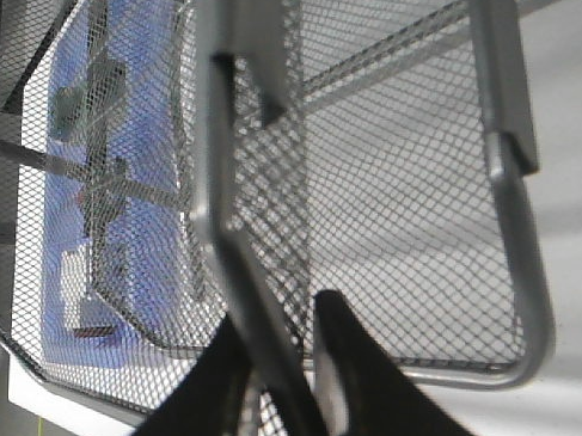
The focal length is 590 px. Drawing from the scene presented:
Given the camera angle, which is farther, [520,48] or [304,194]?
[520,48]

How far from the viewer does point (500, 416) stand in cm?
19.9

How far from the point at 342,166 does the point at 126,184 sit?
4.21 inches

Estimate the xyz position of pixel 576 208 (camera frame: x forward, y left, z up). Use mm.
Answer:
(179, -86, 3)

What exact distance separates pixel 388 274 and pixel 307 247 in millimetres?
153

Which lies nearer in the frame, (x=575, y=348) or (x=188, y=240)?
(x=575, y=348)

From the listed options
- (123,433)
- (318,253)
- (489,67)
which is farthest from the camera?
(123,433)

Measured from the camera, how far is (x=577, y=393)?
0.179 m

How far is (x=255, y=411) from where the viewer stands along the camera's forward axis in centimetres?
9.0

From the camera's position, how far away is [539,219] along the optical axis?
189 millimetres

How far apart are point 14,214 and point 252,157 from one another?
0.760 feet

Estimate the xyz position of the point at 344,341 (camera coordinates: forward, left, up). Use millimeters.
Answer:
(94, -8, -19)

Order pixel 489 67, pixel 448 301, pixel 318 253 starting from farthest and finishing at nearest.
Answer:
pixel 318 253
pixel 448 301
pixel 489 67

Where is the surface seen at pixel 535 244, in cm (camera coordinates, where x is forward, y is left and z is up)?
(12.3, -5.0, -0.5)

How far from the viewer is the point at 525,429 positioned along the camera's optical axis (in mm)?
192

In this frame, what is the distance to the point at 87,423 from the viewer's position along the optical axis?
0.492m

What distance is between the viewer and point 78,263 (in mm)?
277

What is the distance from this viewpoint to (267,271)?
7.9 cm

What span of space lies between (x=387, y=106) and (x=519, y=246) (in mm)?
121

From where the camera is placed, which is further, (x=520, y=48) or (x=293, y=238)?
(x=520, y=48)

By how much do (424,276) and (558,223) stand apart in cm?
5.6

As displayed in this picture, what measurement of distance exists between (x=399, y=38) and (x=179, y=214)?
0.134 m

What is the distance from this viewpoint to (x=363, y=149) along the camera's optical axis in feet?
0.796
